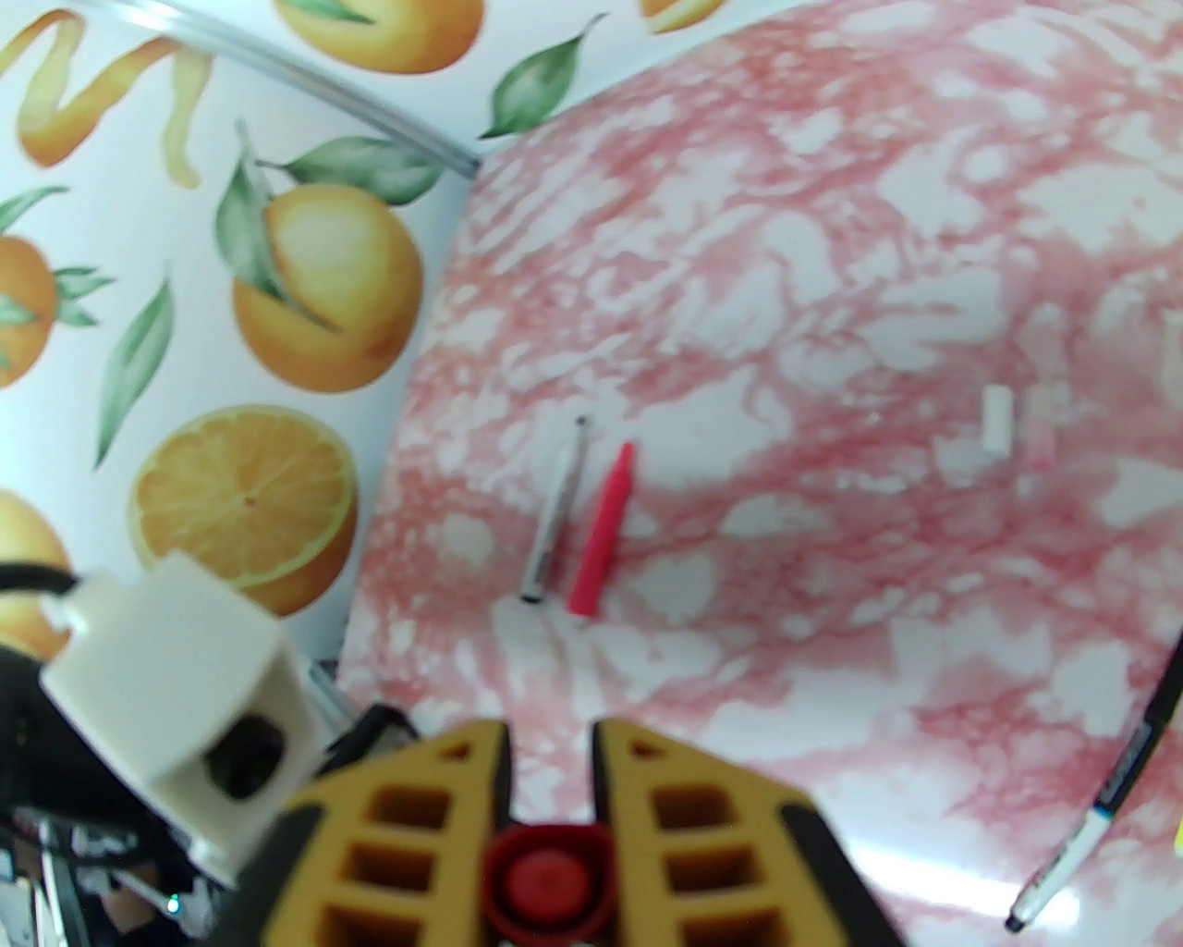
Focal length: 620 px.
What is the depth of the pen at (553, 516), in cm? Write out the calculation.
Actual size: about 14.1 cm
Edge pixels: (528, 602), (585, 415)
Apparent size = sqrt((585 - 528)^2 + (602 - 415)^2) = 195 px
Depth = focal length * actual size / apparent size = 620 * 14.1 / 195 = 44.8 cm
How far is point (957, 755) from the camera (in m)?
0.196
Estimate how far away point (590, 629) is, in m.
0.390
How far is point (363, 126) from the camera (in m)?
0.737
